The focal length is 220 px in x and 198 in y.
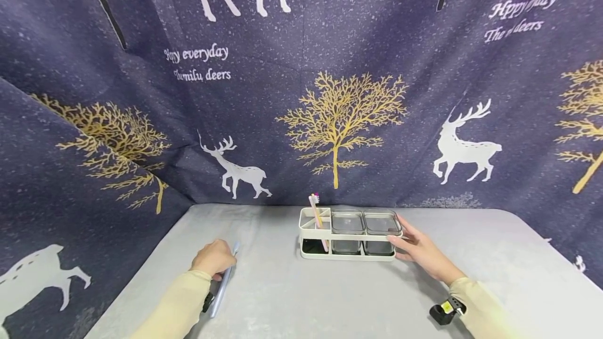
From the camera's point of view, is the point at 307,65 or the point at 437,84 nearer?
the point at 307,65

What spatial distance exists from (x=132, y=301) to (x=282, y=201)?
42.3 cm

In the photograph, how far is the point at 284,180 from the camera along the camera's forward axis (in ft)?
1.96

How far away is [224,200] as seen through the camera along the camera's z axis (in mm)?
694

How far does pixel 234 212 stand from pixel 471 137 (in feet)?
2.25

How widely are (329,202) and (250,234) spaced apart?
0.840 feet

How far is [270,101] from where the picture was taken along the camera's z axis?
1.435ft

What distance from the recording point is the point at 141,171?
0.43 meters

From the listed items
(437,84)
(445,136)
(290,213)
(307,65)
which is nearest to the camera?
(307,65)

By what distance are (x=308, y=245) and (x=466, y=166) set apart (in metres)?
0.47

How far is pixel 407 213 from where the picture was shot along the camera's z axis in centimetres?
65.0

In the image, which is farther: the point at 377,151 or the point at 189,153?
the point at 189,153

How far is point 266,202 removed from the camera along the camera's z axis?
0.69 metres

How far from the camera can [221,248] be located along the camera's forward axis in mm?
470

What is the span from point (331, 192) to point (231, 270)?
0.35 m

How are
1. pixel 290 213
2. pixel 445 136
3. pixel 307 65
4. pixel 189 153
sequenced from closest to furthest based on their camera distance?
pixel 307 65 → pixel 445 136 → pixel 189 153 → pixel 290 213

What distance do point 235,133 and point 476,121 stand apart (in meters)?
0.56

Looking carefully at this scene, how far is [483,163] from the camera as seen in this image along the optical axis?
572 millimetres

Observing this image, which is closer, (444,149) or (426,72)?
(426,72)

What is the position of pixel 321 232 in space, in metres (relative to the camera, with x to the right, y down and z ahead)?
(0.041, 0.154, 0.487)

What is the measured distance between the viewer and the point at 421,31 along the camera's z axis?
1.346ft

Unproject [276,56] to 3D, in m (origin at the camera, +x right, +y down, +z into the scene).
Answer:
(-0.046, -0.219, 0.381)

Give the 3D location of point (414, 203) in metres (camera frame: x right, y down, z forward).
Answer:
(0.340, 0.115, 0.673)
